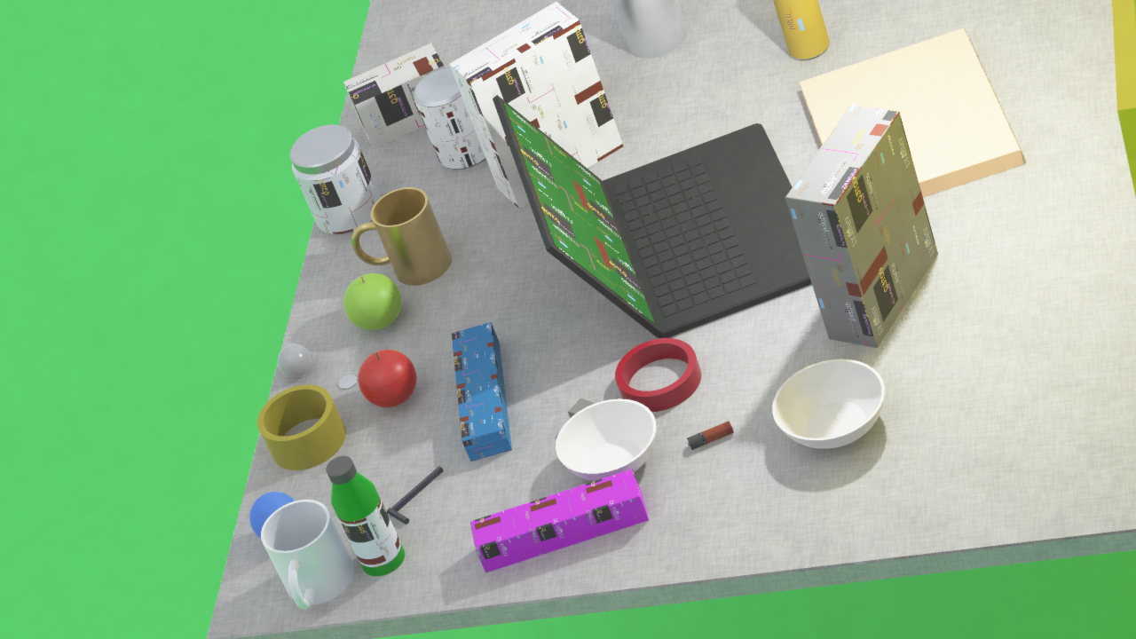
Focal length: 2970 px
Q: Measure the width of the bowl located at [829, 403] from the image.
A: 0.12 m
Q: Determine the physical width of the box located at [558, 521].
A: 0.06 m
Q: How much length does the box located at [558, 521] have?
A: 0.19 m
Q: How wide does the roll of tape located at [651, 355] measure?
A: 0.09 m
